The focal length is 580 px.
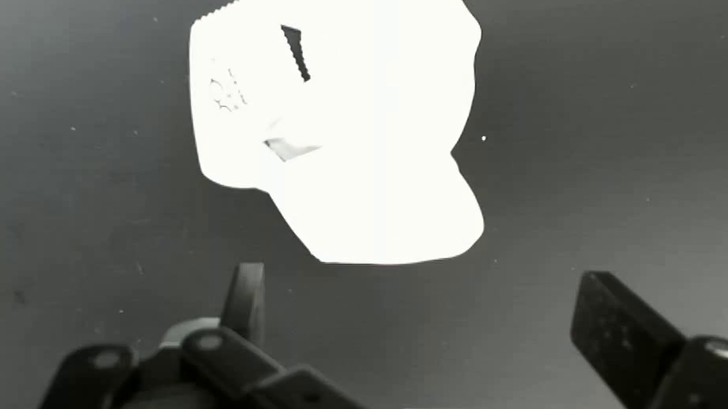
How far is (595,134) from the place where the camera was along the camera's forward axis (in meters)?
0.325

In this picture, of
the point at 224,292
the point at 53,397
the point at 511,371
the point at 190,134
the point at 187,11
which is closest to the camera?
the point at 53,397

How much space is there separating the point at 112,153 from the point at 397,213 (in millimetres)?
146

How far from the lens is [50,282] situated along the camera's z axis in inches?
11.82

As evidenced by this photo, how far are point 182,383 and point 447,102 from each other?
18.2 centimetres

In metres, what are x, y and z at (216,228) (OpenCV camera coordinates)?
(-0.079, 0.013, 0.306)

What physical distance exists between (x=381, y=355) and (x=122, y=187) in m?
0.182

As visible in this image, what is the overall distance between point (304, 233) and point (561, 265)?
0.512 feet

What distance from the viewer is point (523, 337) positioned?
37.0 cm

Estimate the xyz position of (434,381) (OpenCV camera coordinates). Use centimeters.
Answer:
(4.4, 11.3, 37.2)

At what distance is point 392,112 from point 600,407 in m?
0.281

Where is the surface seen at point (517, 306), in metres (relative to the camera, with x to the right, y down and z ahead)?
(0.092, 0.062, 0.360)

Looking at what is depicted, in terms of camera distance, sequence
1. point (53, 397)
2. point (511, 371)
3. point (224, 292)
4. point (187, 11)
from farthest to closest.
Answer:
point (511, 371)
point (224, 292)
point (187, 11)
point (53, 397)

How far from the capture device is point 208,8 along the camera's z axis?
0.265 m

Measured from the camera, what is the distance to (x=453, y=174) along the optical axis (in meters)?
0.244

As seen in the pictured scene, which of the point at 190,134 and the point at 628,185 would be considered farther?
the point at 628,185

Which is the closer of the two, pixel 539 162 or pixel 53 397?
pixel 53 397

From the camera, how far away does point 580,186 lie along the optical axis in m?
0.336

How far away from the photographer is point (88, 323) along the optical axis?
0.313m

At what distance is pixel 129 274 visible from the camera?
30.7 centimetres

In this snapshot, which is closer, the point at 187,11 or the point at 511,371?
the point at 187,11

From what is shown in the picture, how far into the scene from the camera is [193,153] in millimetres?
289

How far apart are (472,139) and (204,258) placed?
0.157 metres
